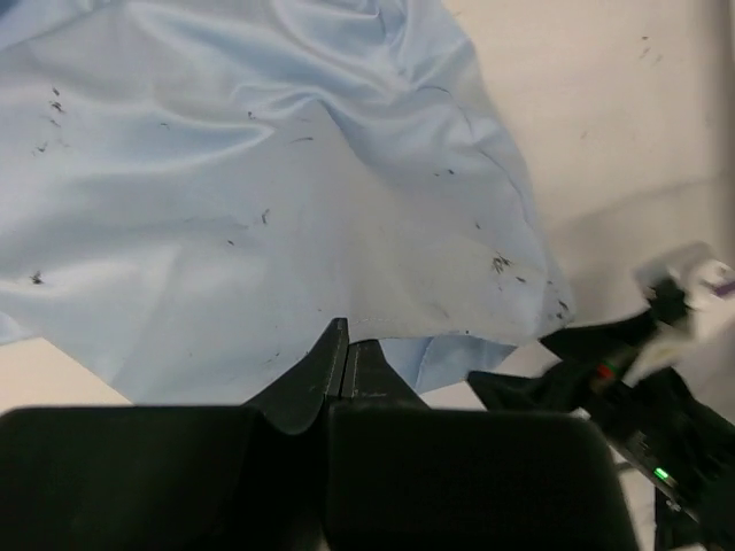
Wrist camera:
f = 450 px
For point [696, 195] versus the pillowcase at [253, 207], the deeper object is point [696, 195].
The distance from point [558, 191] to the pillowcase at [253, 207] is 25.9 cm.
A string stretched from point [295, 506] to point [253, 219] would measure 30.6 cm.
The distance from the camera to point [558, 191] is 39.2 cm.
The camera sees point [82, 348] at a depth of 34.7 cm.
